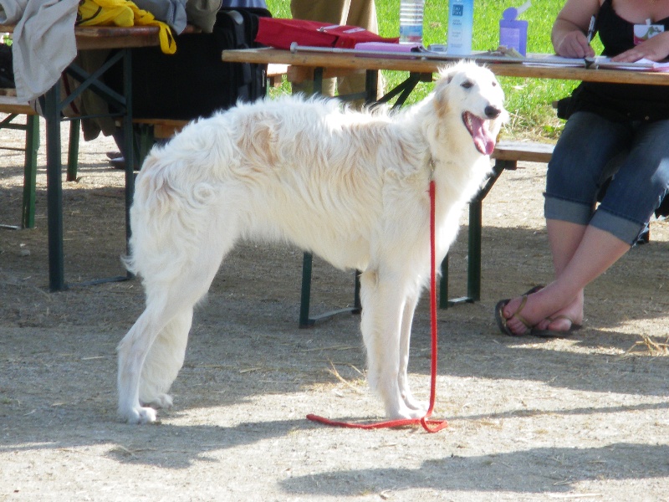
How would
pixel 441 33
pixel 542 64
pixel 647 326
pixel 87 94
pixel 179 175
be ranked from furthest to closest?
1. pixel 441 33
2. pixel 87 94
3. pixel 647 326
4. pixel 542 64
5. pixel 179 175

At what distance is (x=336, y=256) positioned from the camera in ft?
25.1

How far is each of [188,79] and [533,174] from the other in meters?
7.37

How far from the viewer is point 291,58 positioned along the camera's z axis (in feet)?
29.2

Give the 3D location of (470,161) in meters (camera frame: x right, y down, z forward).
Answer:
(0.53, -0.35, 7.21)

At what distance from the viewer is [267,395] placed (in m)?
7.89

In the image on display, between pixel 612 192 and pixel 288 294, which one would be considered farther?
pixel 288 294

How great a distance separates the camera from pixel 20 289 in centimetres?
1107

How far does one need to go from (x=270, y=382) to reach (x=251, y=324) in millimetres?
1907

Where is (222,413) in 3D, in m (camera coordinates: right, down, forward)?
(-0.45, 0.65, 7.41)

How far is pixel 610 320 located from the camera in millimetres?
10367

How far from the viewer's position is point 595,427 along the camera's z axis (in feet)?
23.6

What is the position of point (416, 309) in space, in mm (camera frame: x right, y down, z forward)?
(484, 342, 10914)

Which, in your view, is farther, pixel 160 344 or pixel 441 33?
pixel 441 33

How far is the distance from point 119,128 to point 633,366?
5365mm

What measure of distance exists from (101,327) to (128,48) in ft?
6.58

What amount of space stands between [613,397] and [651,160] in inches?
62.8

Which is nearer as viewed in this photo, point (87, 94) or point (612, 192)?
point (612, 192)

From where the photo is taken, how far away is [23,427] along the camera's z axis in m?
6.89

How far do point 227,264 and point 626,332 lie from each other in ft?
11.8

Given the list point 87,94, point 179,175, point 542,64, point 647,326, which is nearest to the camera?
point 179,175

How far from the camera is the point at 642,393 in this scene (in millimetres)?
8016

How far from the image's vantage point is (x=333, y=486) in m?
5.94
